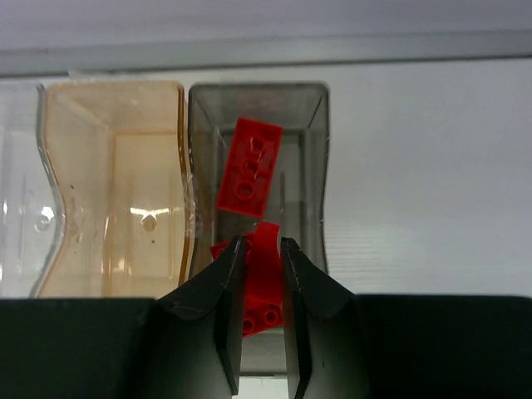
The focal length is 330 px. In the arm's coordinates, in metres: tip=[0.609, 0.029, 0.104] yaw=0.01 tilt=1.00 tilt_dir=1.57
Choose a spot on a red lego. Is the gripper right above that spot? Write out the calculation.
Red lego: at (252, 158)
Going straight down, the gripper lands at: (263, 244)
Offset right in the image ≈ -0.007 m
Offset up in the image ≈ 0.057 m
Image right, in the arm's axes = (cos(yaw), sin(yaw)) = (cos(0.01), sin(0.01)) = (1.000, 0.010)
Image up, in the arm's axes = (-sin(yaw), cos(yaw)) = (-0.010, 1.000)
Move = offset right × image right + offset up × image up = -0.007 × (1.000, 0.010) + 0.057 × (-0.010, 1.000) = (-0.008, 0.057) m
Target = tip + move = (0.609, 0.029) + (-0.008, 0.057) = (0.601, 0.086) m
Distance to move = √((-0.008)² + 0.057²) = 0.058 m
Lined up (within 0.02 m)? 0.058 ≥ 0.02, so no
